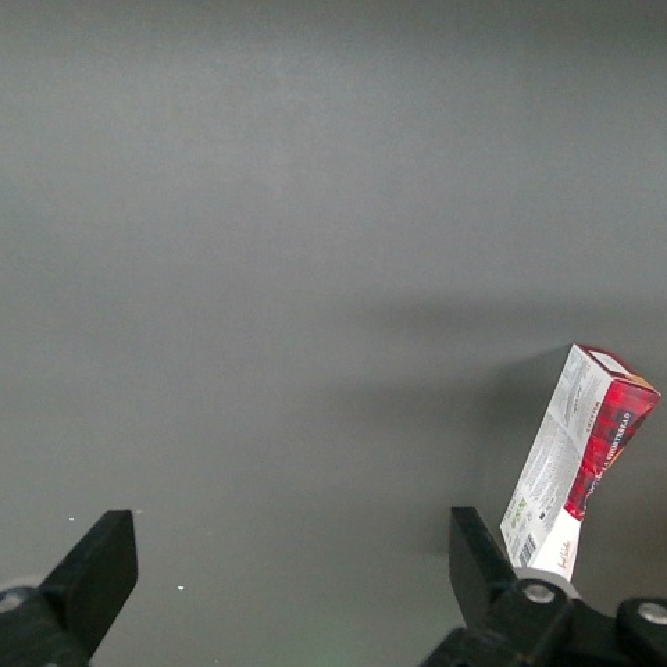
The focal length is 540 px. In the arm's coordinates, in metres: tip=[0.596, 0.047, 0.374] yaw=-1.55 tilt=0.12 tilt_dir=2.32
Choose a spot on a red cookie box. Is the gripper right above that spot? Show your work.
Red cookie box: pixel (578, 462)
Going straight down, the gripper lands at: (347, 301)
Error right in the image ~ 0.198 m
Error up in the image ~ -0.120 m
Image right, in the arm's axes = (cos(yaw), sin(yaw)) = (cos(-1.55), sin(-1.55)) = (0.021, -1.000)
Image up, in the arm's axes = (-sin(yaw), cos(yaw)) = (1.000, 0.021)
Move = error right * image right + error up * image up = 0.198 * (0.021, -1.000) + (-0.120) * (1.000, 0.021) = (-0.116, -0.201) m
New position = tip + move = (0.596, 0.047) + (-0.116, -0.201) = (0.480, -0.154) m
Length of the move = sqrt((-0.116)**2 + (-0.201)**2) = 0.232 m
Lined up (within 0.02 m)? 0.232 >= 0.02, so no
